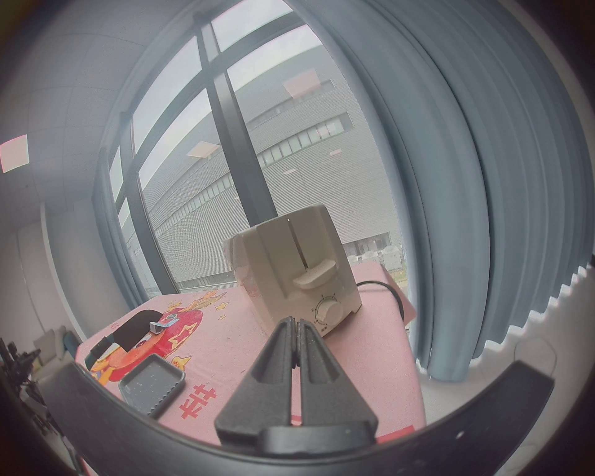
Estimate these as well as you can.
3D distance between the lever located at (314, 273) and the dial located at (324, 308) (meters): 0.041
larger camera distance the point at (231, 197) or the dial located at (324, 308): point at (231, 197)
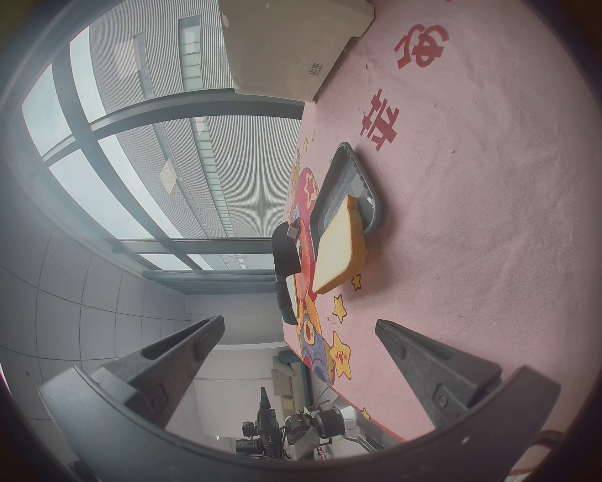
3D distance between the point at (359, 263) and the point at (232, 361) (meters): 4.070
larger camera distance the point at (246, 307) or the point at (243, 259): point at (246, 307)
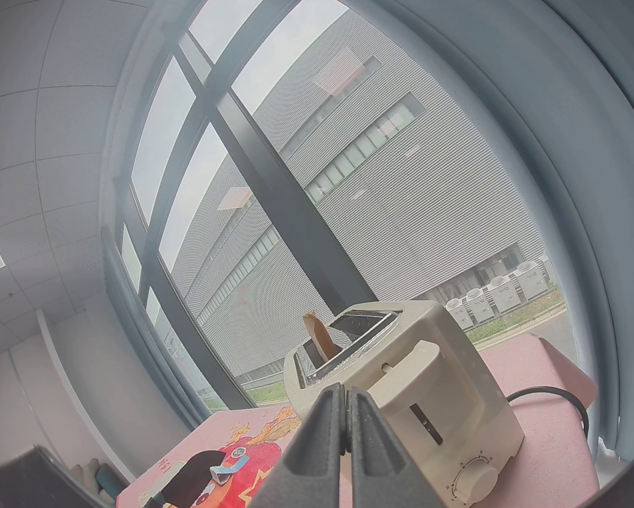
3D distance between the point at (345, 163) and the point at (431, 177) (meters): 0.227
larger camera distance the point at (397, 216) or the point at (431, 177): point at (397, 216)
